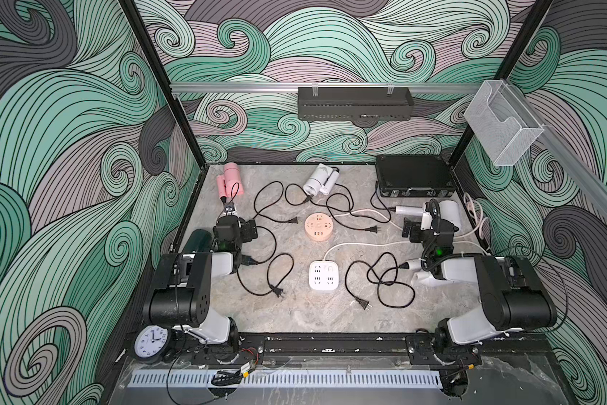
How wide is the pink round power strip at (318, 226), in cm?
10.7
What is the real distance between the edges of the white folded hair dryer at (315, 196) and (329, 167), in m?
0.157
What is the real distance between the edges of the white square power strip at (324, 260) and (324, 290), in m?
0.096
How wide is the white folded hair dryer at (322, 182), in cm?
12.2
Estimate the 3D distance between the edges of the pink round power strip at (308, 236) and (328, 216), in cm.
10.9
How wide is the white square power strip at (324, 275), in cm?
10.1
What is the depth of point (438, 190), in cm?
106.2
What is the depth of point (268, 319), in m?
0.804
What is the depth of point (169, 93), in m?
0.972
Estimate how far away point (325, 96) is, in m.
0.977
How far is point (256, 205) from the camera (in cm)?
108.0
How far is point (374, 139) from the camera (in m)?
1.184
